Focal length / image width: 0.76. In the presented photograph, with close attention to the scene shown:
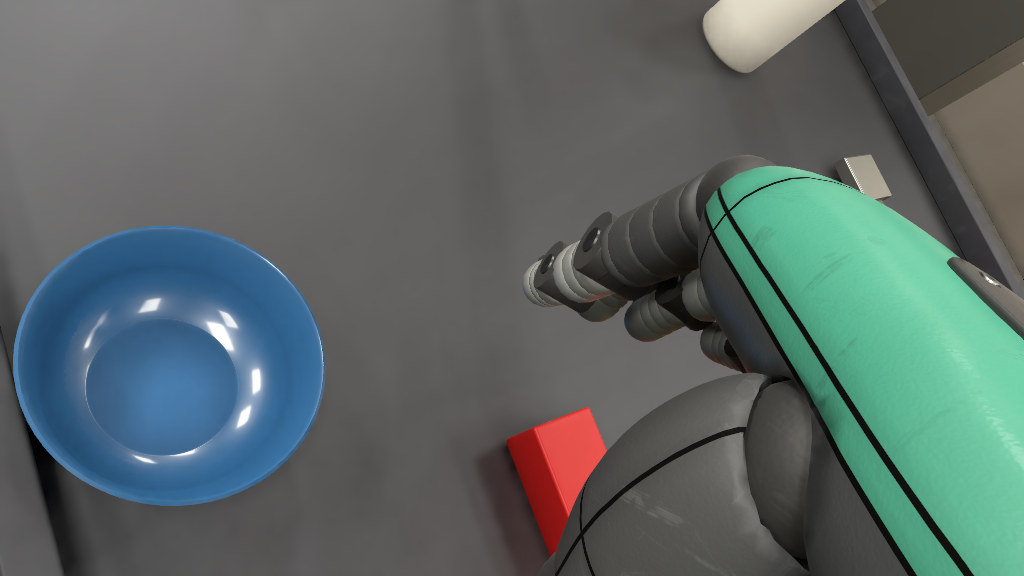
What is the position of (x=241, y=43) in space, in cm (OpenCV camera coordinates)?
(-16.3, -14.7, 47.0)

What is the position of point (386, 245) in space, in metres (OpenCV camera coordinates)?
(-0.076, -0.026, 0.471)

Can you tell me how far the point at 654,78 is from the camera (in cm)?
69.0

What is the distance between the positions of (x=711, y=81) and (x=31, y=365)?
2.014 ft

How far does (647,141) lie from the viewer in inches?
25.59

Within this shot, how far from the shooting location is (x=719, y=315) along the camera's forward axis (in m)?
0.120

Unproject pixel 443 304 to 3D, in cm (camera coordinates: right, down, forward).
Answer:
(-4.2, 1.0, 47.8)

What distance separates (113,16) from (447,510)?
328 millimetres

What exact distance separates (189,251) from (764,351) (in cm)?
32.1

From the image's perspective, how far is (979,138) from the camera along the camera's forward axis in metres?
3.054

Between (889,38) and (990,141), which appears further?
(990,141)

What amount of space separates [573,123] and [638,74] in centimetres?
11.1

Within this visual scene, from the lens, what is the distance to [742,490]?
93 mm

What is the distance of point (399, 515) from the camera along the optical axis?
41.2cm

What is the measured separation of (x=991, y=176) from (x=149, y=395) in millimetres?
3402

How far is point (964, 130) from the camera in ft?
10.138

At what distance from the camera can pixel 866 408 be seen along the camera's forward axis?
84 millimetres

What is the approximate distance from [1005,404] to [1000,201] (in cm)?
350.5

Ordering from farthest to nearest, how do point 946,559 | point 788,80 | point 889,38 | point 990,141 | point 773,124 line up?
point 990,141, point 889,38, point 788,80, point 773,124, point 946,559

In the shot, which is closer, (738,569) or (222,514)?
(738,569)

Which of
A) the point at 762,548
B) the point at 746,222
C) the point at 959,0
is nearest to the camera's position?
the point at 762,548

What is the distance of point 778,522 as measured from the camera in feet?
0.304

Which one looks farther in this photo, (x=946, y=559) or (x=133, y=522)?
(x=133, y=522)
